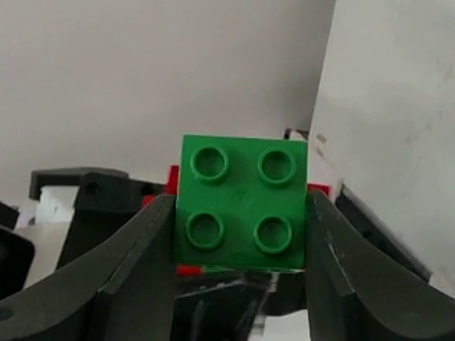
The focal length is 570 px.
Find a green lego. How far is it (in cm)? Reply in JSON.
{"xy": [241, 193], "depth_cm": 13.8}
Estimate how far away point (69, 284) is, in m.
0.088
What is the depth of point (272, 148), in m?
0.140
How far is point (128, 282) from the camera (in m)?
0.091
